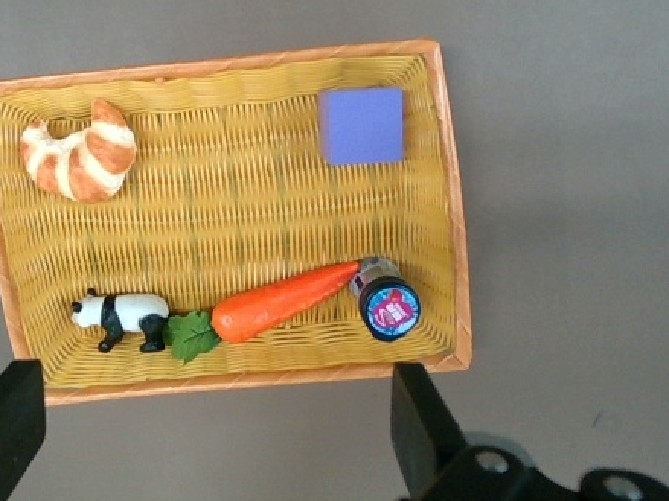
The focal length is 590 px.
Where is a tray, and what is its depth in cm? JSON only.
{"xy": [230, 204], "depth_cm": 55.4}
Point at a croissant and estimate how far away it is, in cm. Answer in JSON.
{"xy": [83, 166], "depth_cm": 50.3}
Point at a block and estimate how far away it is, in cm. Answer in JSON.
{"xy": [360, 118], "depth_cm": 48.1}
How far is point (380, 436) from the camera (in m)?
0.582
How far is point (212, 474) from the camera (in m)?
0.589
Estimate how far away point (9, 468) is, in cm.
13.0
